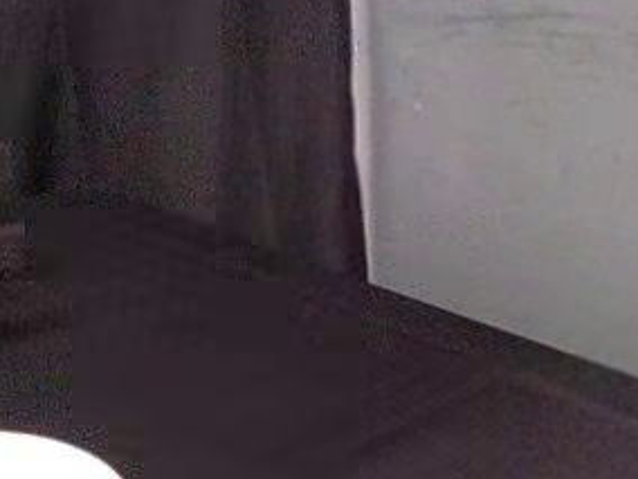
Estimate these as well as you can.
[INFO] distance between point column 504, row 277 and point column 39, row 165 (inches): 19.1
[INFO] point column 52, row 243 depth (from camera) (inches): 28.8
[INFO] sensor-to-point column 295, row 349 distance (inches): 19.8
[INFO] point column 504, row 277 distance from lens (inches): 35.5
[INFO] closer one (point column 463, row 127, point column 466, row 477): point column 466, row 477
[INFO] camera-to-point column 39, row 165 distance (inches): 36.0
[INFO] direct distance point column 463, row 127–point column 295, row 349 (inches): 18.3
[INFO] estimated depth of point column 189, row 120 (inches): 38.1
